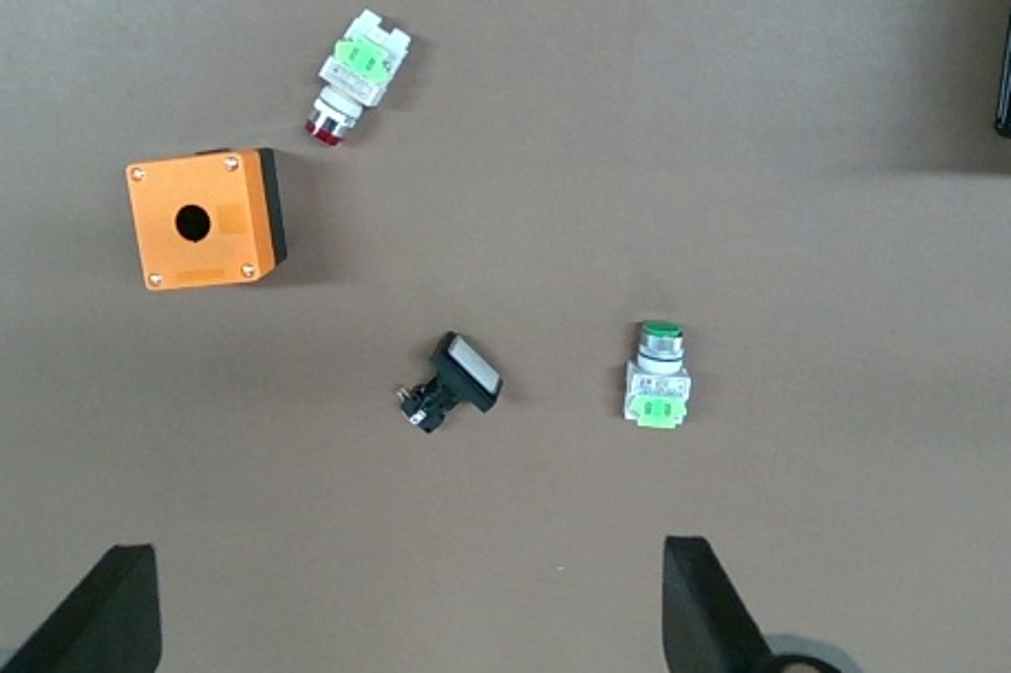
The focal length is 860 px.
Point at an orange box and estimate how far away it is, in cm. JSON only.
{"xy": [206, 208], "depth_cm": 50.5}
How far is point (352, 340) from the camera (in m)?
0.580
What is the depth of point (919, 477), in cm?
57.2
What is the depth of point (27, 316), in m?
0.591
